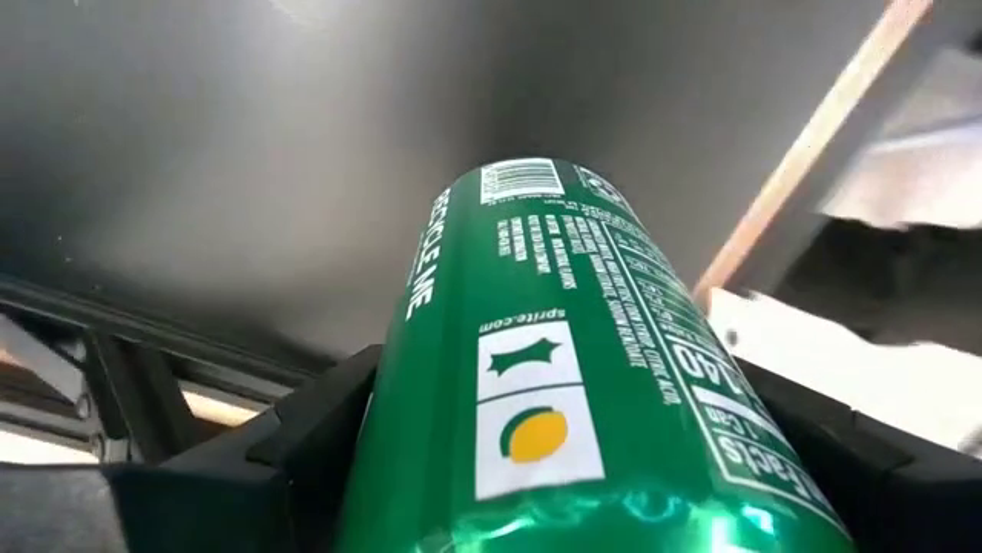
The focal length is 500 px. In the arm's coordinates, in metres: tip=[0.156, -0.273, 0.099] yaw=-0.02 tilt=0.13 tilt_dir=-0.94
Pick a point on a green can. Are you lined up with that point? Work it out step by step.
Green can: at (553, 309)
Spot straight below the gripper: (502, 219)
Offset right in the image ≈ -0.005 m (measured parallel to the ground, though from here the point appears right of the landing spot)
Offset up in the image ≈ 0.032 m (measured parallel to the ground, though from here the point appears below the landing spot)
Image right, in the arm's axes = (cos(yaw), sin(yaw)) = (cos(-0.02), sin(-0.02)) = (1.000, -0.020)
Image up, in the arm's axes = (-sin(yaw), cos(yaw)) = (0.020, 1.000)
Move = offset right × image right + offset up × image up = -0.005 × (1.000, -0.020) + 0.032 × (0.020, 1.000) = (-0.004, 0.032) m
Goal = tip + move = (0.156, -0.273) + (-0.004, 0.032) = (0.152, -0.241) m
Distance to move = √((-0.004)² + 0.032²) = 0.032 m
Lined up (within 0.02 m)? 0.032 ≥ 0.02, so no
